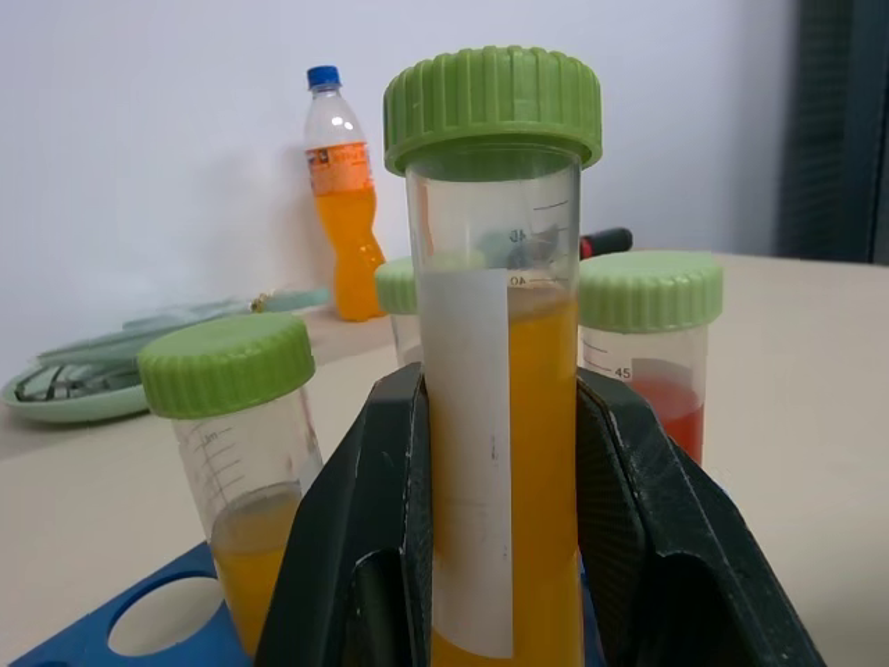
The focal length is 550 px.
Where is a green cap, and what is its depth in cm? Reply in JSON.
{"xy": [229, 364], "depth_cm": 10.8}
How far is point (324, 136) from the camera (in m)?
0.54
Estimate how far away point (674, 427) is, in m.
0.13
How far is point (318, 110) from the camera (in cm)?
53.8
